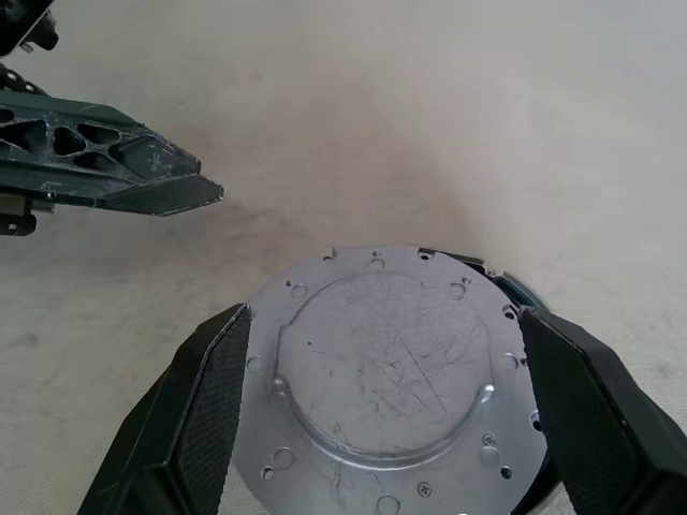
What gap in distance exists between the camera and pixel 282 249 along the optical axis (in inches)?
6.92

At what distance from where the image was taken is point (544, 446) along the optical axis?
94 mm

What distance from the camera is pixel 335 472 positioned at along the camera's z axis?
0.310 ft

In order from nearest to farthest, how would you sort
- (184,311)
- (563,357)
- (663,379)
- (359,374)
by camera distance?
(563,357)
(359,374)
(663,379)
(184,311)

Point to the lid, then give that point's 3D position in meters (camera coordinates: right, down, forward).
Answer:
[388,364], at (0.012, 0.028, 0.107)

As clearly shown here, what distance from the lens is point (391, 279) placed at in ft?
0.40

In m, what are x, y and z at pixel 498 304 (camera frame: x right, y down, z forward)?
(0.044, 0.013, 0.115)

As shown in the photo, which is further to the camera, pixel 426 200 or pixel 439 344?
pixel 426 200

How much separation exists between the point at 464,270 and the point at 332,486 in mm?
67

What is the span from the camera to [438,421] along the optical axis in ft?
0.32

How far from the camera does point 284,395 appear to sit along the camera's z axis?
0.11 m

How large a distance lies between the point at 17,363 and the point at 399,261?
0.505ft

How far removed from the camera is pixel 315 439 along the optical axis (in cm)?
9.9

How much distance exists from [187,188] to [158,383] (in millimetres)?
81

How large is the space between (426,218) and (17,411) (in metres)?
0.17

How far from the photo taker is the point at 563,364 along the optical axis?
82mm

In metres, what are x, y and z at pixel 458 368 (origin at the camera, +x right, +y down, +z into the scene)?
(0.030, 0.028, 0.104)

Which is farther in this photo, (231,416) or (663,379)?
(663,379)
